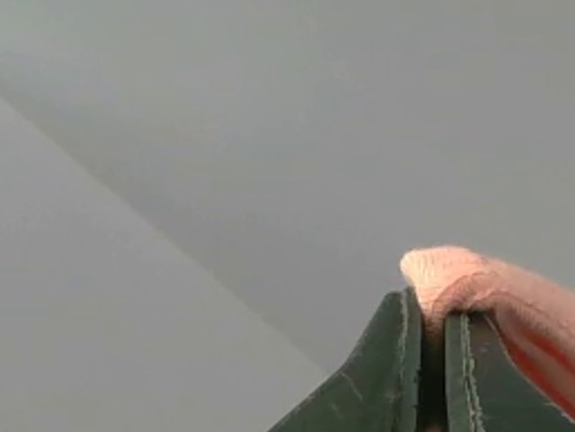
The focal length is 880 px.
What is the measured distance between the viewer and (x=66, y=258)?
101.1 centimetres

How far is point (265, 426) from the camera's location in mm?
1050

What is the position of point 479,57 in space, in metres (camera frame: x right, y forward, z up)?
(0.145, 0.653, 0.120)

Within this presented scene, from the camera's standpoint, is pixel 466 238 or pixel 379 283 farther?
pixel 379 283

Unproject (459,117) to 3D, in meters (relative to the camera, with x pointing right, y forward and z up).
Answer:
(0.140, 0.705, 0.080)

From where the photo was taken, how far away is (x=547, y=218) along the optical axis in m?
0.730

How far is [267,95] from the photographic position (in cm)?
80.7

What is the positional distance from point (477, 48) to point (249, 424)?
568mm

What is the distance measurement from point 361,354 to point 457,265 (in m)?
0.029

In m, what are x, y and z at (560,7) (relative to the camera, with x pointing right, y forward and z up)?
(0.189, 0.589, 0.145)

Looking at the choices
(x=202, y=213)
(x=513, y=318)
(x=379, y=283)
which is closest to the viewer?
(x=513, y=318)

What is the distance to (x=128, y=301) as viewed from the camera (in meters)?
1.027

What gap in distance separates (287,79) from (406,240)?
194 mm

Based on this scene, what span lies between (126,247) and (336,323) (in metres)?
0.254

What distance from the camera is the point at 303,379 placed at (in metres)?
1.095

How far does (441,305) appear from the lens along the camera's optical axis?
5.12 inches

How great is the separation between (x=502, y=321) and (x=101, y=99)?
2.765ft

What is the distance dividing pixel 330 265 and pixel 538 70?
0.375 m

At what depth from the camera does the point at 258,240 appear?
977 millimetres

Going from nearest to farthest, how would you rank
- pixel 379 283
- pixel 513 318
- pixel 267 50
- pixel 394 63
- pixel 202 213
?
pixel 513 318 < pixel 394 63 < pixel 267 50 < pixel 379 283 < pixel 202 213

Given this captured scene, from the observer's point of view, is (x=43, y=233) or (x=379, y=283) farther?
(x=43, y=233)

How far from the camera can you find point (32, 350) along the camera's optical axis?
961mm

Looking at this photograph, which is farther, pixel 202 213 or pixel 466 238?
pixel 202 213
